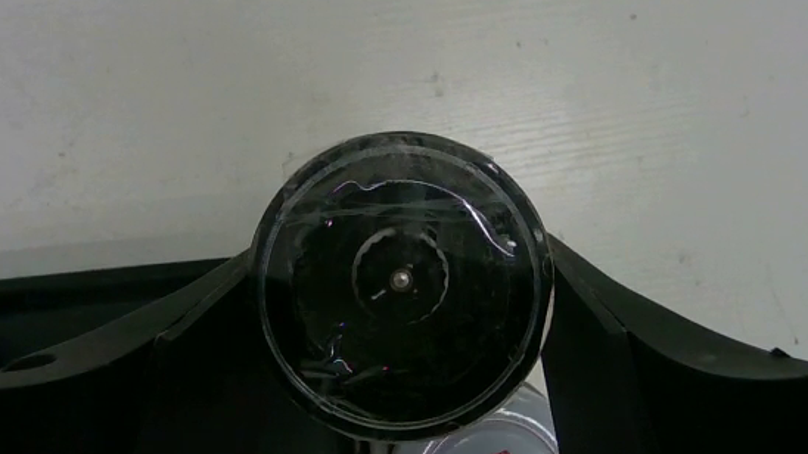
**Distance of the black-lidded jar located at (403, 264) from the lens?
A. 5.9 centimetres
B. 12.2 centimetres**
B

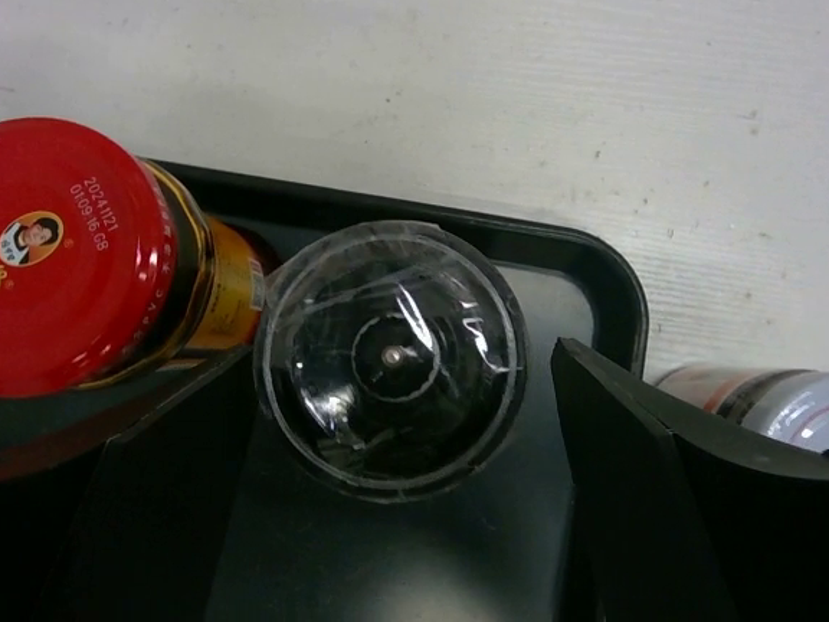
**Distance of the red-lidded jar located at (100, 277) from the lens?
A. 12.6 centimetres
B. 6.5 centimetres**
A

